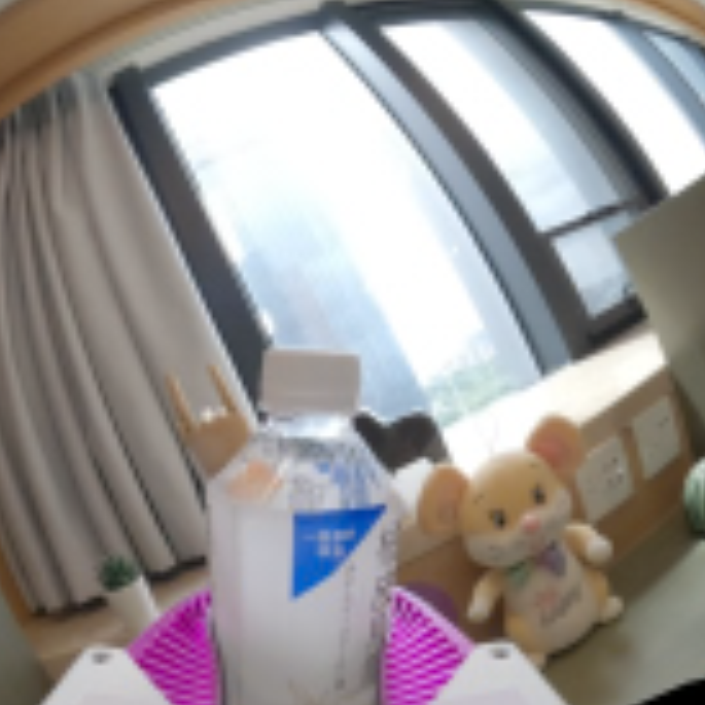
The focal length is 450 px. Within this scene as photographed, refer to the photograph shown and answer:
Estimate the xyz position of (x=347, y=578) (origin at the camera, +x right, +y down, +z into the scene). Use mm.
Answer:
(0, 50, 91)

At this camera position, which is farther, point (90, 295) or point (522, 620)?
point (90, 295)

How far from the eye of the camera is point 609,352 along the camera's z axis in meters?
0.918

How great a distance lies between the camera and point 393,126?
51.33 inches

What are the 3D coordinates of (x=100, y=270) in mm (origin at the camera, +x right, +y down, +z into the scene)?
(-510, -185, 816)

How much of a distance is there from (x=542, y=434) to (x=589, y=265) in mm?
954

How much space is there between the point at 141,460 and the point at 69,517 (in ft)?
0.583

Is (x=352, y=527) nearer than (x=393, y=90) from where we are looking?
Yes

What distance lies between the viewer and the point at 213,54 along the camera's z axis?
1216mm

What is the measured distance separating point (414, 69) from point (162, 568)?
148.6 centimetres

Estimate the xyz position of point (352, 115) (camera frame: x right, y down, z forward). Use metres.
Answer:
(0.024, -0.751, 1.285)

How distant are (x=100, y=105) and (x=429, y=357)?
1148mm

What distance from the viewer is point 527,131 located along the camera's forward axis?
1.296m

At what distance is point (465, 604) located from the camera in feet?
1.510

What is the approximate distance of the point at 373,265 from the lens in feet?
3.897

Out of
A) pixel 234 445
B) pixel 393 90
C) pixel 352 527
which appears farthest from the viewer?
pixel 393 90

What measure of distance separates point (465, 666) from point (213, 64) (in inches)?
64.06

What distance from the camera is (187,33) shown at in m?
1.132

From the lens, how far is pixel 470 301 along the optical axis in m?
1.221

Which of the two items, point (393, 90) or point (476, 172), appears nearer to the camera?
point (476, 172)

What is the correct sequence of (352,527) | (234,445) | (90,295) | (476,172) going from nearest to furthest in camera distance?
(352,527) < (234,445) < (90,295) < (476,172)

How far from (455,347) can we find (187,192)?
2.621ft

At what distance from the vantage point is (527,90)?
4.441 feet
